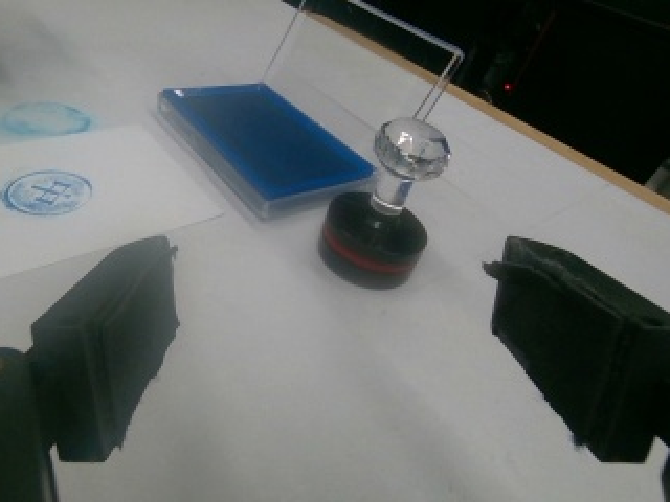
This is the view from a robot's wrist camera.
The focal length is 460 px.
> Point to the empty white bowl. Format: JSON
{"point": null}
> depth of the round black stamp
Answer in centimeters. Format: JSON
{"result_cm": 21.8}
